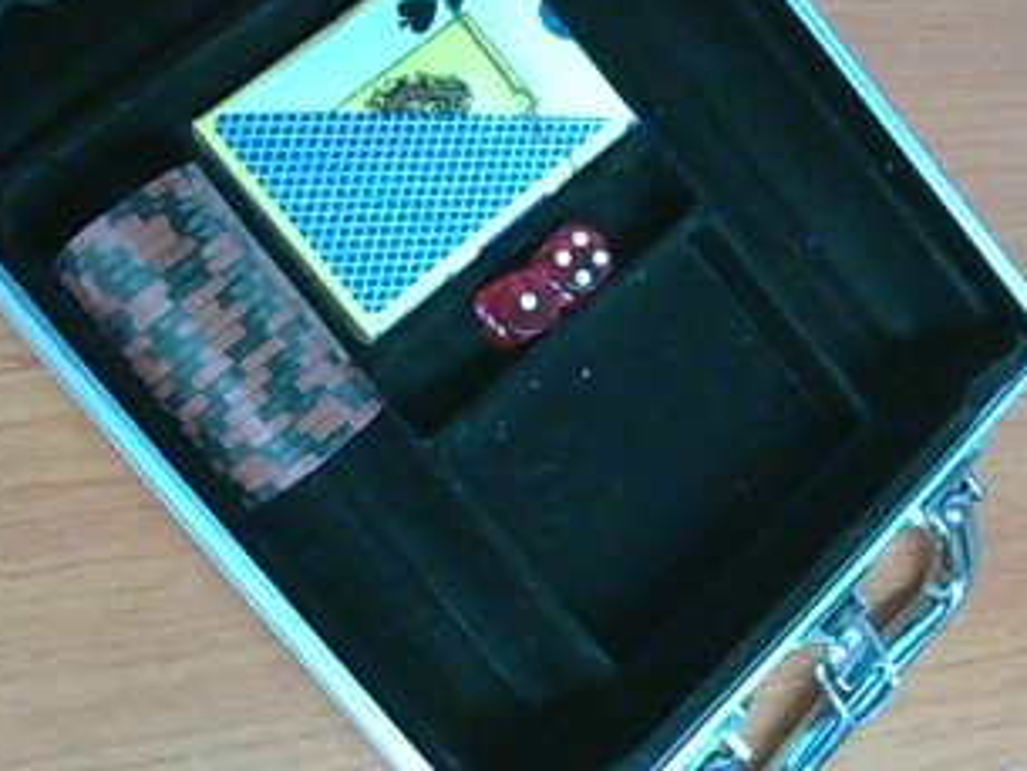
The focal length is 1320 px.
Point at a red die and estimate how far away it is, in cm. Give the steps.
Pixel: (516, 304)
Opposite edges: (482, 326), (554, 290)
Size in the image = sqrt((554 - 482)^2 + (326 - 290)^2) = 80 px
Physical size: about 2.0 cm
Depth = focal length * physical size / size in the image = 1320 * 2.0 / 80 = 33.0 cm
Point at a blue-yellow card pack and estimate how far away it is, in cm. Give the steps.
Pixel: (449, 102)
Opposite edges: (332, 24), (499, 230)
Size in the image = sqrt((499 - 332)^2 + (230 - 24)^2) = 265 px
Physical size: about 6.3 cm
Depth = focal length * physical size / size in the image = 1320 * 6.3 / 265 = 31.4 cm
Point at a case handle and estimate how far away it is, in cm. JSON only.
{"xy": [860, 661], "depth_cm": 33.5}
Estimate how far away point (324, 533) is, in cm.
29.9
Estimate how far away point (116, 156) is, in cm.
28.9
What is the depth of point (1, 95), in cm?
27.3
